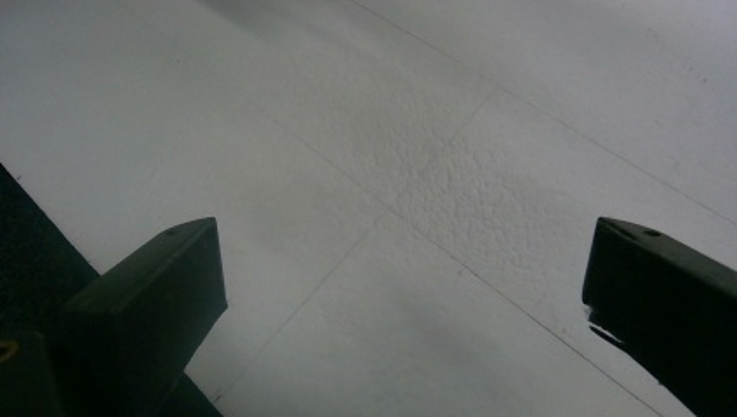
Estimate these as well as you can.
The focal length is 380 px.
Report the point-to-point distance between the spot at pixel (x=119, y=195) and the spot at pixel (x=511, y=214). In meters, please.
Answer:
0.190 m.
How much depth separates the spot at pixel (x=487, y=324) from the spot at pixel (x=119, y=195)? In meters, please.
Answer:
0.027 m.
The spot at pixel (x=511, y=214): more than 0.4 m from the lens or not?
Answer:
No.
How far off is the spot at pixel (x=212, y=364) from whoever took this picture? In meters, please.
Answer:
0.154 m.
